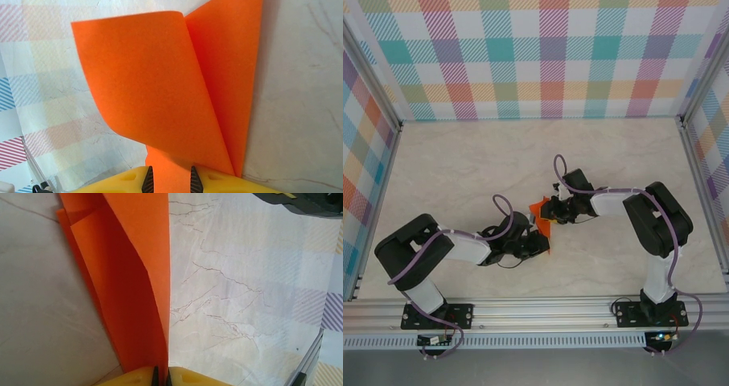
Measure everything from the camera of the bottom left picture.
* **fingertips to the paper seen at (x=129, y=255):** 49mm
